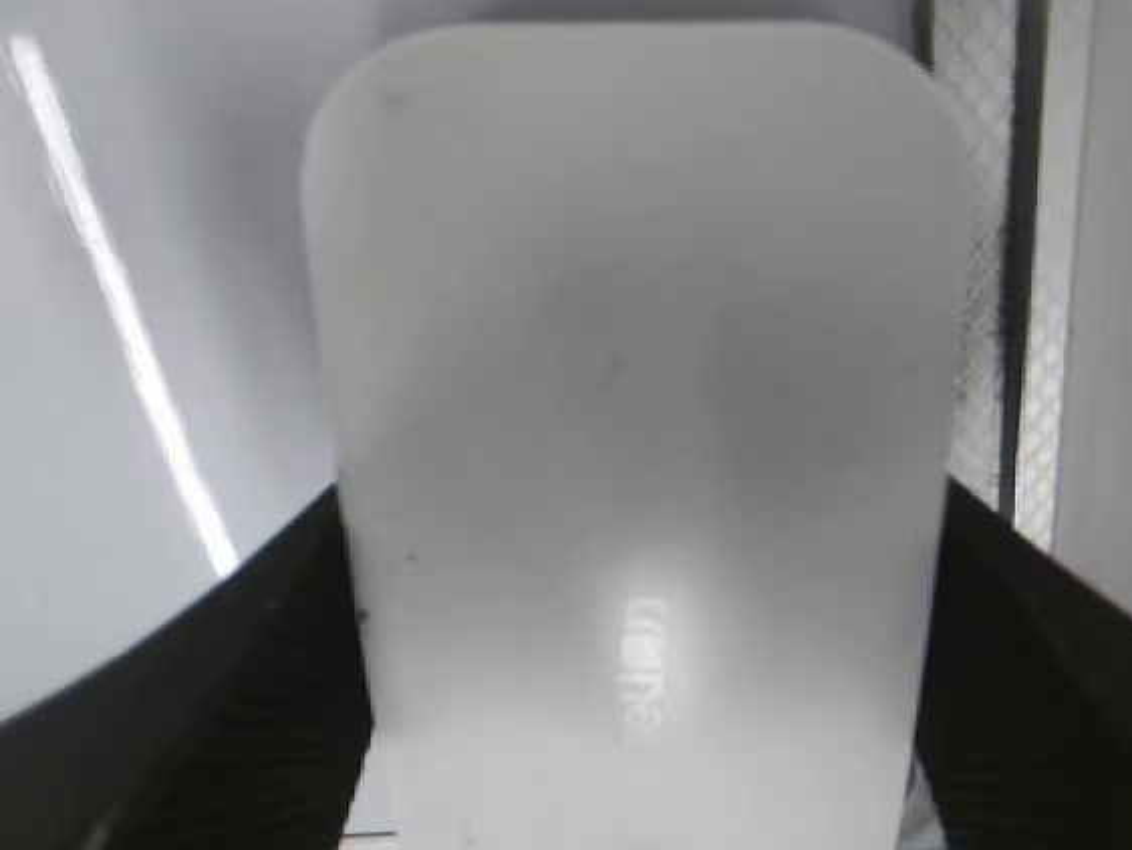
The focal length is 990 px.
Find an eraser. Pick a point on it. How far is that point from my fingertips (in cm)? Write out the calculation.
Where the fingertips would meet: at (639, 537), depth ~ 12.1 cm
Eraser: at (645, 285), depth ~ 9.2 cm
Forward = object depth - fingertip depth = 9.2 - 12.1 = -2.9 cm
Right of the fingertips ~ 0.1 cm
Down from the fingertips ~ -3.0 cm
Total distance = sqrt(forward**2 + right**2 + down**2) = sqrt((-2.9)**2 + 0.1**2 + (-3.0)**2) = 4.2 cm
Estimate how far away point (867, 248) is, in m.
0.091
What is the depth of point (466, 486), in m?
0.099
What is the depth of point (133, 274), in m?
0.130
